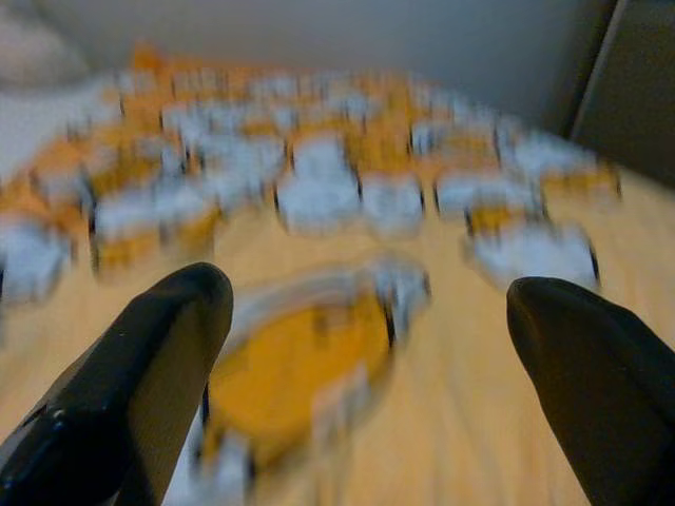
How far away does point column 663, row 378 sit from the point where this was shot in m? Just the number.
=> 0.062
Ranking point column 409, row 244 and point column 405, row 487 by distance from the camera, which comes out farther?
=> point column 409, row 244
What's the z-distance of point column 243, row 195 from the camera in m? Just the number.
=> 0.498
distance from camera to point column 145, row 265 in m? Just the number.
=> 0.367
Give me the difference in range between point column 370, row 158 and point column 576, row 382, the first being farther. Give it in m. Just the number.
=> 0.539
Distance of point column 145, row 265 relative to point column 243, row 195 in m? Just the number.
=> 0.161
dist point column 370, row 158 to point column 663, row 378 in m? Just the number.
=> 0.575
